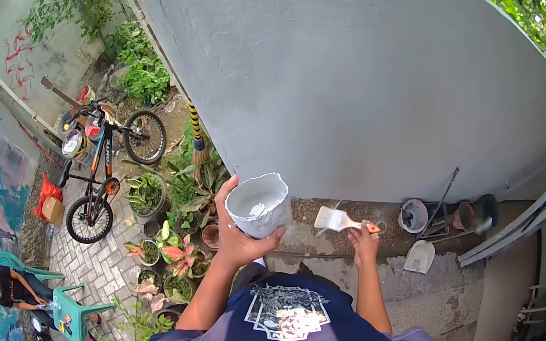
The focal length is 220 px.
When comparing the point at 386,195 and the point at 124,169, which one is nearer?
the point at 386,195

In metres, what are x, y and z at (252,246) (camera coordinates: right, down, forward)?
(-0.032, 0.119, 0.332)

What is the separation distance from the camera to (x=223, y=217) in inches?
13.03

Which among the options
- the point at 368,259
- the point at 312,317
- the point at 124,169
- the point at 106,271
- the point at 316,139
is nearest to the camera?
the point at 312,317

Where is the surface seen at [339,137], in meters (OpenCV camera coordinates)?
(0.283, -0.138, 0.904)

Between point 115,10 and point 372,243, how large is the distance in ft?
11.966

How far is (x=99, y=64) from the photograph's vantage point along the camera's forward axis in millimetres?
2140

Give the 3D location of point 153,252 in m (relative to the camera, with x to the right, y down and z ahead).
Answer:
(-0.887, 0.631, 1.407)

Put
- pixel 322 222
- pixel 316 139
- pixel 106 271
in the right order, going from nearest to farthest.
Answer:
pixel 322 222 → pixel 316 139 → pixel 106 271

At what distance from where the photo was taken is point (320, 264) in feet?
4.630

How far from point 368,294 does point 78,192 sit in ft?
8.317

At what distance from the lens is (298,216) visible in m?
1.537

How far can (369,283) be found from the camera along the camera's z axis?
45.9 centimetres

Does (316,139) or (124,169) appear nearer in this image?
(316,139)

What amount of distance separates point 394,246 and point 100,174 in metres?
2.684

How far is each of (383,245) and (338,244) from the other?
1.184 feet

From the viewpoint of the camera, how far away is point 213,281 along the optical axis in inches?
13.79

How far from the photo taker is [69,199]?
1.580m

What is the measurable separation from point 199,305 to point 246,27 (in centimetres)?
60.7

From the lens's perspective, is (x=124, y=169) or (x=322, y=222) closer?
(x=322, y=222)

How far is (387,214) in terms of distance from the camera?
4.978 ft

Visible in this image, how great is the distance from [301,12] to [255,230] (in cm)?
44.8

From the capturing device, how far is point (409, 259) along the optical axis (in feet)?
4.382
